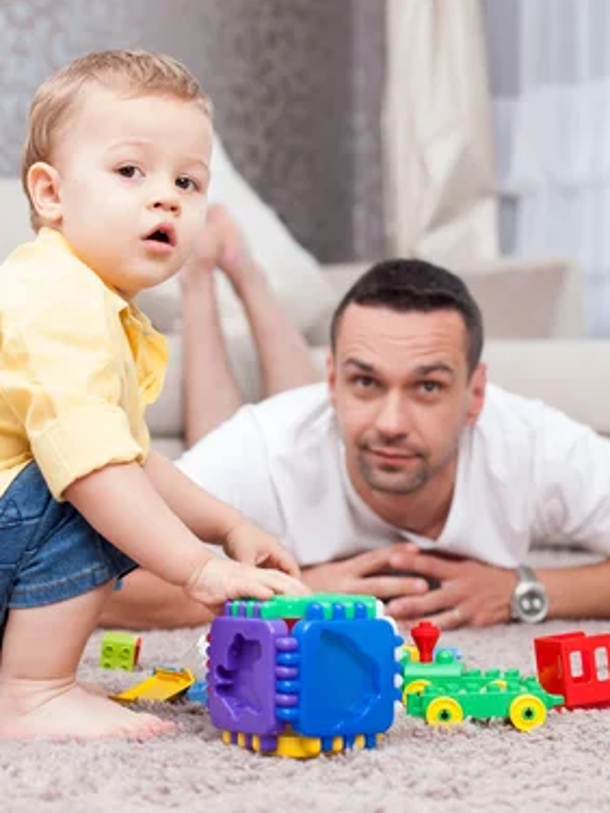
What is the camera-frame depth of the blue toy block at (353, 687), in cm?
108.8
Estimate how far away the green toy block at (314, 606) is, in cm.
106.9
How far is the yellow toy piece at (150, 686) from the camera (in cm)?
133.4
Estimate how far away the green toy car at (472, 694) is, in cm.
124.7
